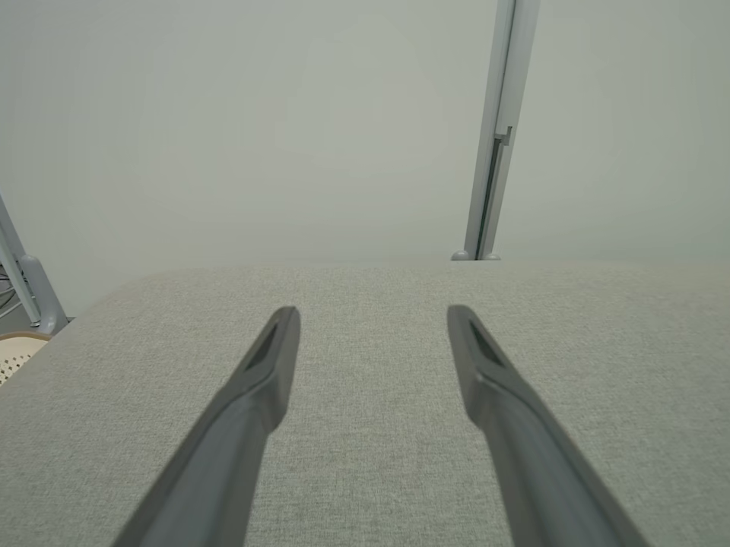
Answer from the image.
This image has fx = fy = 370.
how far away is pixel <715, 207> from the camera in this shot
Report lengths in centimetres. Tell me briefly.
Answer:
That's 76.5 centimetres.
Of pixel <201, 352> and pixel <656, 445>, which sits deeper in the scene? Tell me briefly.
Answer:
Pixel <201, 352>, by depth.
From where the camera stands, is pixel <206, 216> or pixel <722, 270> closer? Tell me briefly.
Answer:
Looks like pixel <722, 270>.
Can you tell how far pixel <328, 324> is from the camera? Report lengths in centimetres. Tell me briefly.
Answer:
Looks like 36.3 centimetres.
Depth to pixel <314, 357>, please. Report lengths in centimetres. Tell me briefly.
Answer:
31.8 centimetres or so.
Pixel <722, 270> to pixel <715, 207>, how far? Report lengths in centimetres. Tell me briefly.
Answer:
Roughly 40.7 centimetres.
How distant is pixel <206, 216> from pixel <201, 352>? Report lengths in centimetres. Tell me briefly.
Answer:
I'd say 54.2 centimetres.
